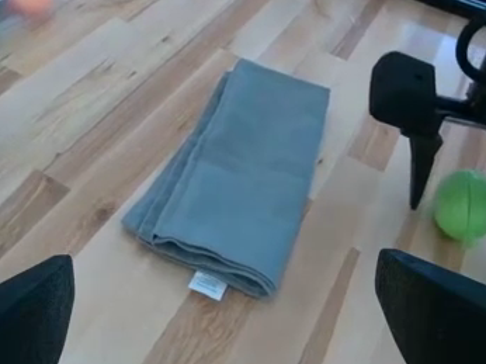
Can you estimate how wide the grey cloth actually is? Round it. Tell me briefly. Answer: Just about 12 cm.
